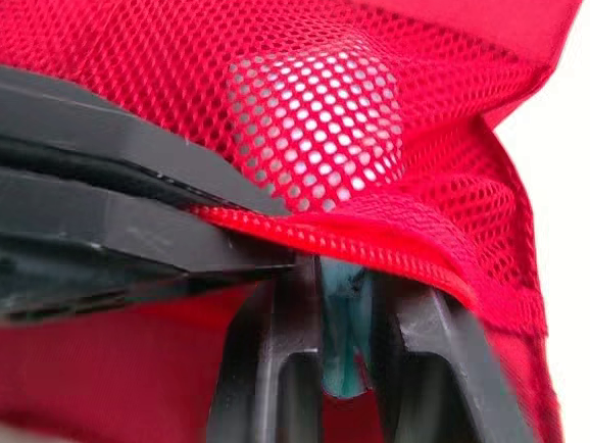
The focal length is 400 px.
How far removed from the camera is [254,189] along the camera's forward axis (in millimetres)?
66

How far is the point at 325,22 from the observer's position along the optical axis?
0.478 feet

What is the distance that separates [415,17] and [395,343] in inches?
5.45

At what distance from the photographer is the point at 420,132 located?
126mm

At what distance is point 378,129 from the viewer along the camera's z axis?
117mm

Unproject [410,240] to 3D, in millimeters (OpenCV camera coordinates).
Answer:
(21, 3, 72)

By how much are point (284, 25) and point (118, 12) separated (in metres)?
0.059

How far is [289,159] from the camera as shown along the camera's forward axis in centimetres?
10.9

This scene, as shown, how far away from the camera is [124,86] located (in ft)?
0.414

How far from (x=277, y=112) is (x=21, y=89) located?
0.235 feet

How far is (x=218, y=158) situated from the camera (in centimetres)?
6.3

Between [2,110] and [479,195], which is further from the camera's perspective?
[479,195]

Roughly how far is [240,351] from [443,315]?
0.107 ft

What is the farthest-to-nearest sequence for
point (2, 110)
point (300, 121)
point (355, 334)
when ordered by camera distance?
point (300, 121) → point (355, 334) → point (2, 110)

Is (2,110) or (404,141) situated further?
(404,141)

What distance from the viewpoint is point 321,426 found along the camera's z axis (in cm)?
7.1

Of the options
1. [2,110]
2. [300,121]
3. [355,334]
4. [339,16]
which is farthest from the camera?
[339,16]

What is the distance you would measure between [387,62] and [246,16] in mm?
52

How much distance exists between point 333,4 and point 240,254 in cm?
13.0

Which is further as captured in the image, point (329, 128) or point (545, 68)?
point (545, 68)

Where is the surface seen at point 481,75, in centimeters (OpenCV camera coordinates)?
(6.7, -5.3, 14.2)

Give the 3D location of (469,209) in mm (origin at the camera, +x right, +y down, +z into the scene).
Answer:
(49, -3, 113)

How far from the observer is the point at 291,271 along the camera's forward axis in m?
0.076
